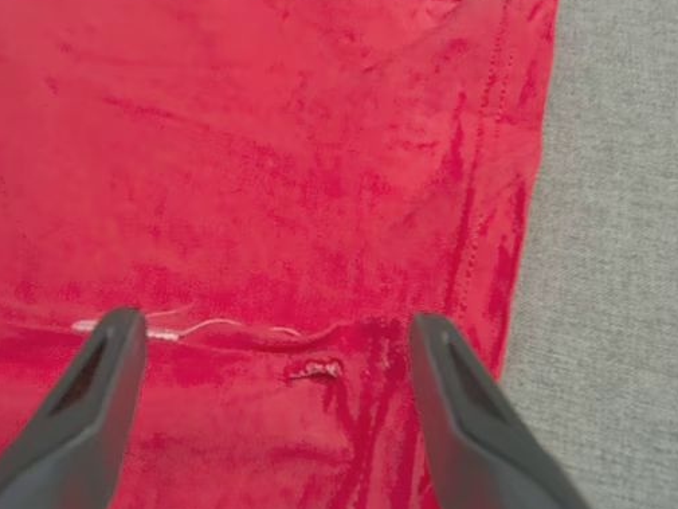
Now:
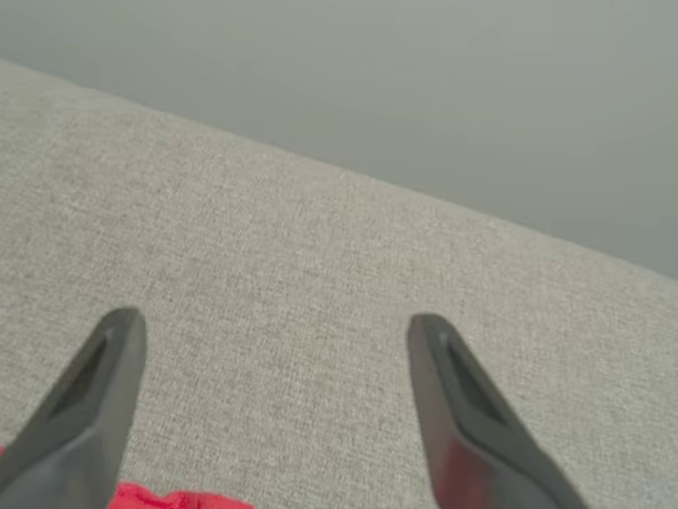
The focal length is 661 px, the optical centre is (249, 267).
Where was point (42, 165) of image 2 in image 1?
out of view
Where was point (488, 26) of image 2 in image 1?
out of view
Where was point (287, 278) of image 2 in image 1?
out of view
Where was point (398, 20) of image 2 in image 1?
out of view
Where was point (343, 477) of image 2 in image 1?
out of view
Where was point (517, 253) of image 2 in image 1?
out of view
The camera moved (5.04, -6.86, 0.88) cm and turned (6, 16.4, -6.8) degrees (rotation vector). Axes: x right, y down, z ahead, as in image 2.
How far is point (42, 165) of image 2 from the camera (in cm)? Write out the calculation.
Match in image 1: out of view, so can't triangulate
Depth by eye ≈ 28.8 cm
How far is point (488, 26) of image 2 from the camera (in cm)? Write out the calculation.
Match in image 1: out of view, so can't triangulate
Depth by eye ≈ 45.6 cm
